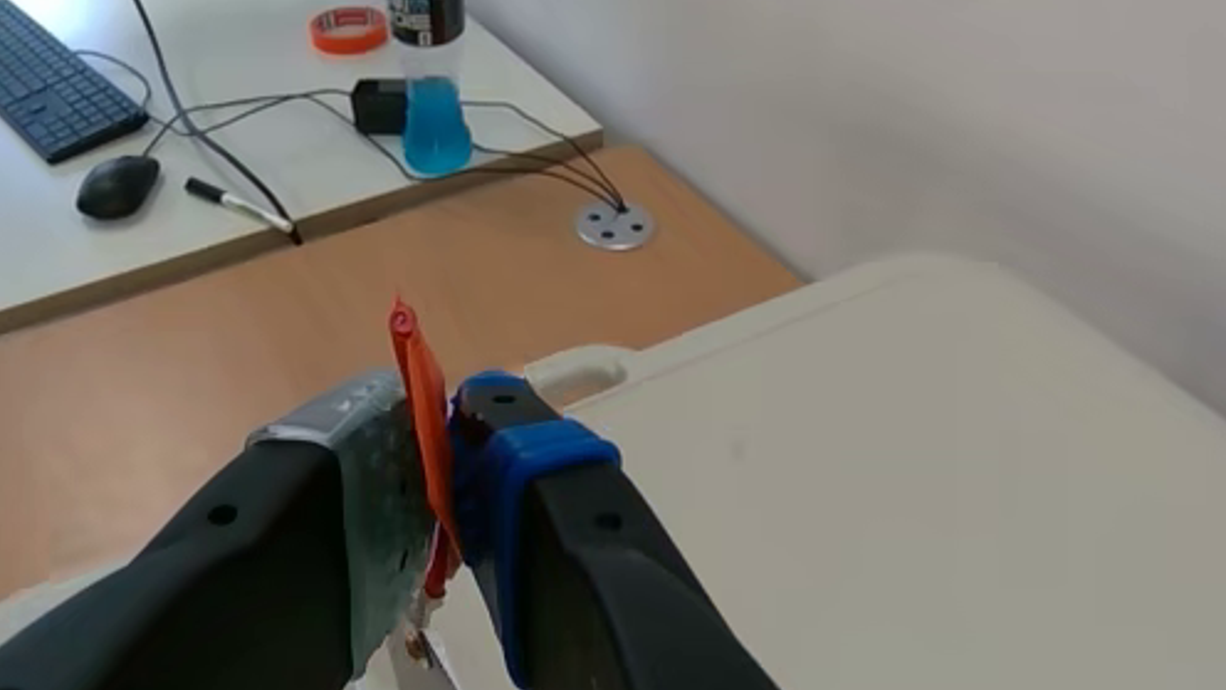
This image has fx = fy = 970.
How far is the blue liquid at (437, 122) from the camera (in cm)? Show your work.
Real span ≈ 9.2 cm
Endpoints: (437, 77), (437, 174)
Apparent span = 174 - 77 = 97 px
Distance = focal length · real span / apparent span = 970 · 9.2 / 97 = 92.0 cm
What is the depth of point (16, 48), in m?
1.126
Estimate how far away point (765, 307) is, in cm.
48.6
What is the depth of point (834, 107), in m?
0.758
